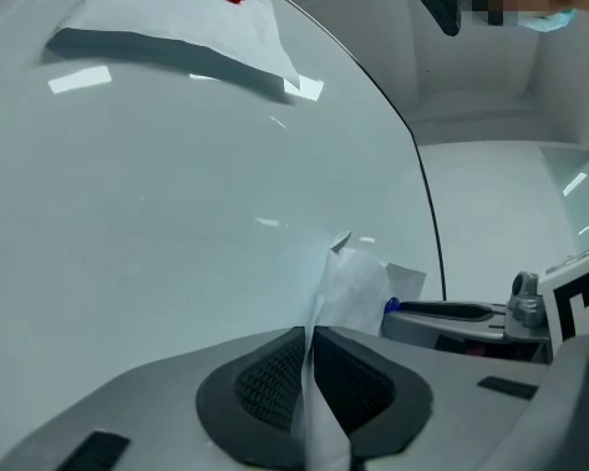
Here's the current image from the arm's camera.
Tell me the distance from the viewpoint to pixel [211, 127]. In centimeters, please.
Its depth is about 9.9 cm.
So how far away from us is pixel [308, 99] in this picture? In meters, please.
0.170 m from the camera.
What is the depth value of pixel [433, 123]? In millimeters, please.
Its depth is about 1502 mm.
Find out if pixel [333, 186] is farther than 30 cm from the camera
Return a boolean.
False
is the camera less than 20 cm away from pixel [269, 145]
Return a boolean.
True
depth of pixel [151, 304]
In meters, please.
I'd estimate 0.065 m.
